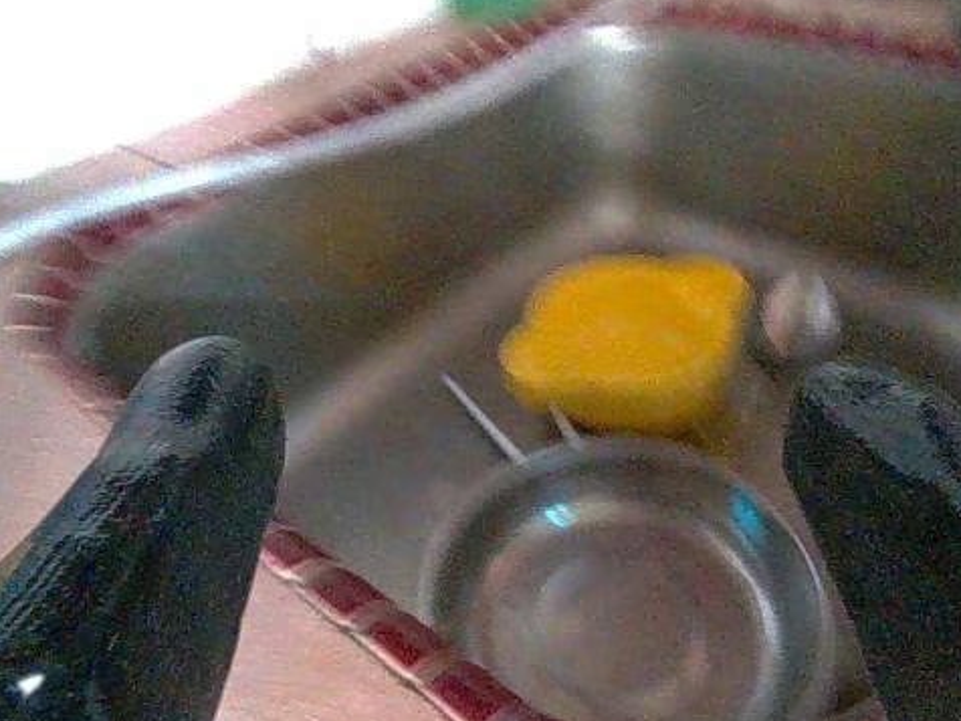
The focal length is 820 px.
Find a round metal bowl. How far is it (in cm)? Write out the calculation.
Pixel: (624, 584)
Endpoints: (488, 485), (802, 718)
Span in pixels = sqrt((802 - 488)^2 + (718 - 485)^2) = 391 px
Actual span: about 15.6 cm
Depth = focal length * actual span / span in pixels = 820 * 15.6 / 391 = 32.7 cm
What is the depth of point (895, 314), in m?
0.464
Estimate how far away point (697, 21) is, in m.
0.473
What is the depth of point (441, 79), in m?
0.430
